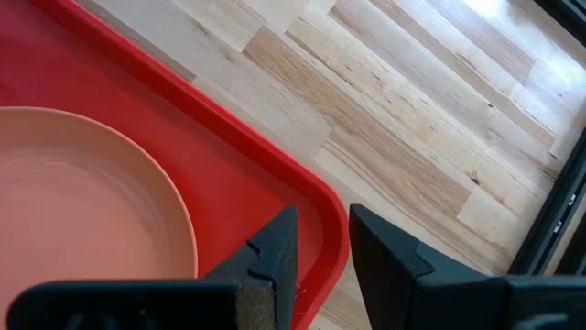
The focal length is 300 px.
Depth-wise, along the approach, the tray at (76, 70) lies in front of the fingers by 0.181 meters.
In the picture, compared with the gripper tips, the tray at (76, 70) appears higher.
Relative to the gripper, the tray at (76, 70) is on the left.
